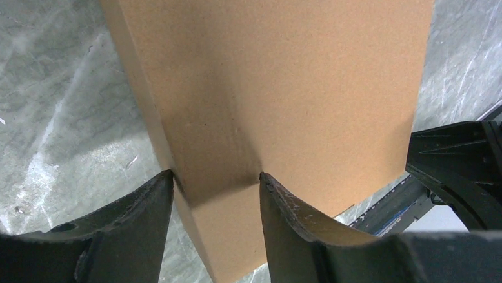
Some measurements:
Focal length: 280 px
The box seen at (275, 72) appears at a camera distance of 13.1 centimeters.
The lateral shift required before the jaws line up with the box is 2.8 centimeters right.
